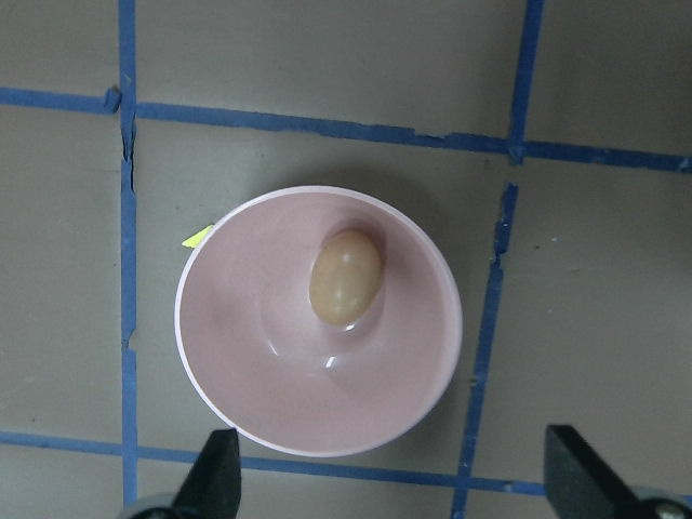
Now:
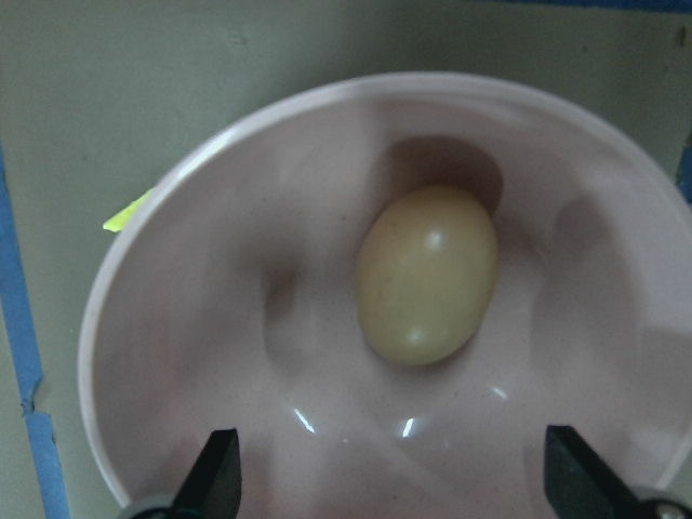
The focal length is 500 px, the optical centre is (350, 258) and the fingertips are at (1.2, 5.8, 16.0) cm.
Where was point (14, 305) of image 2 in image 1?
[128, 283]
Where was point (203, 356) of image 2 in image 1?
[228, 313]
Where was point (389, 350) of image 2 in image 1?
[323, 317]
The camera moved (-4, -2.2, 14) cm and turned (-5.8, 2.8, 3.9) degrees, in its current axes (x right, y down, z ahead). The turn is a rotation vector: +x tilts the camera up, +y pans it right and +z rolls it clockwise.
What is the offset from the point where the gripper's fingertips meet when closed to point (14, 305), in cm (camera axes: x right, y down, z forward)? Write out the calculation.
Same point in image 1: (128, 283)
Lens distortion: small
Corrected for the turn = (128, 283) rotated by (5.8, -2.8, -3.9) degrees = (99, 249)
Parallax in x = 99 − 14 = 85 px
Pixels from centre = 99 − 350 = -251 px
Depth = (focal length × move right − pixels from centre × move ahead) ÷ parallax = (500 × (-4) − (-251) × 14) ÷ 85 = (-2000 − (-3514)) ÷ 85 = 1514 ÷ 85 = 17.8 cm
Right of the camera = (x − centre x) × depth ÷ focal length = (14 − 350) × 17.8 ÷ 500 = -12.0 cm
Down from the camera = (y − centre y) × depth ÷ focal length = (305 − 258) × 17.8 ÷ 500 = 1.7 cm
From the fingertips = (right, down, depth) − fingertips = (-12.0, 1.7, 17.8) − (1.2, 5.8, 16.0) = (-13.2, -4.1, 1.8) cm
If I closed now, would that point be between the fingertips? no
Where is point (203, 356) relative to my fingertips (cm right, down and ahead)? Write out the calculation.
Same point in image 1: (228, 313)
Lens distortion: small
Corrected for the turn = (228, 313) rotated by (5.8, -2.8, -3.9) degrees = (205, 272)
Parallax in y = 272 − 356 = -84 px
Pixels from centre = 272 − 258 = 14 px
Depth = (focal length × move down − pixels from centre × move ahead) ÷ parallax = (500 × (-2.2) − 14 × 14) ÷ (-84) = (-1100 − 196) ÷ (-84) = -1296 ÷ (-84) = 15.4 cm
Right of the camera = (x − centre x) × depth ÷ focal length = (203 − 350) × 15.4 ÷ 500 = -4.5 cm
Down from the camera = (y − centre y) × depth ÷ focal length = (356 − 258) × 15.4 ÷ 500 = 3.0 cm
From the fingertips = (right, down, depth) − fingertips = (-4.5, 3.0, 15.4) − (1.2, 5.8, 16.0) = (-5.7, -2.8, -0.6) cm
If I closed now, would that point be between the fingertips? no
